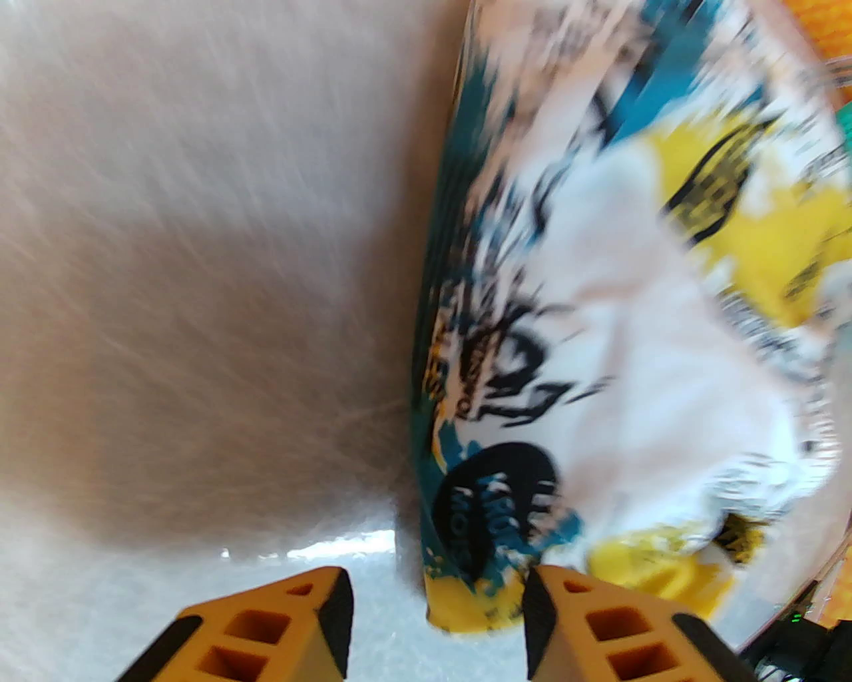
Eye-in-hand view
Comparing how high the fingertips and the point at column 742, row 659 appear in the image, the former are higher.
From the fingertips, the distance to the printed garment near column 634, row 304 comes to 7.5 cm.
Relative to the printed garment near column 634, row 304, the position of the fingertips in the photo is lower.
